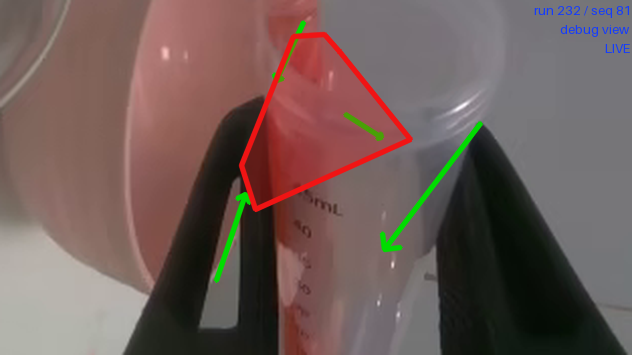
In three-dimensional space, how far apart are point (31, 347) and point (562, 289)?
257 mm
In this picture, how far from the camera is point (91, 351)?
334 mm
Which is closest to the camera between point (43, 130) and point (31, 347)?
Point (43, 130)
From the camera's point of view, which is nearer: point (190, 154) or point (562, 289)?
Point (562, 289)
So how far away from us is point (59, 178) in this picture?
202 mm
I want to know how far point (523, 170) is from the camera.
380 mm
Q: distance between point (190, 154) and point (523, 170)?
192 mm
